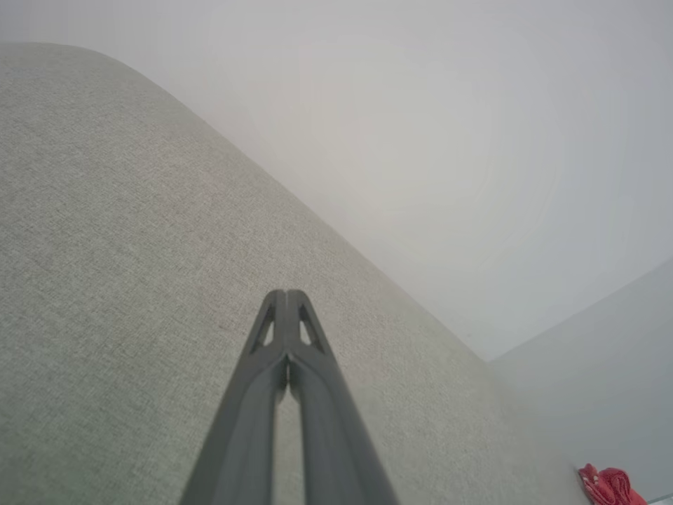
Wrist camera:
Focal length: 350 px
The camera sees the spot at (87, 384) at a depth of 6 inches.
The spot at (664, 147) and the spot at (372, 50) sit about 21 inches from each other.
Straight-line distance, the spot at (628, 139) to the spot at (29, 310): 33 inches.
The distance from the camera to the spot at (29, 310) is 6 inches.
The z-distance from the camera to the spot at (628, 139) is 24 inches.
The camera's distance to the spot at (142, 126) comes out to 12 inches.
